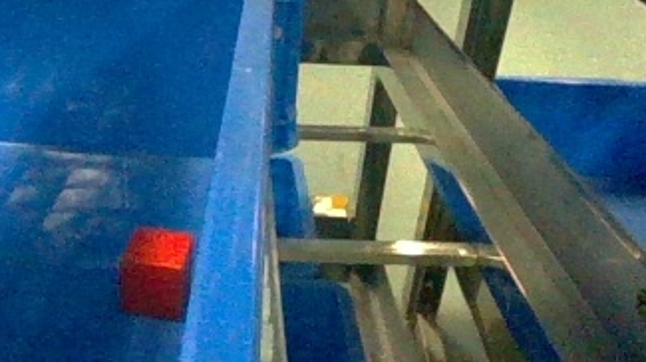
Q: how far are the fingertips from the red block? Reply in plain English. Measured from the fingertips, the red block is 36 cm away.
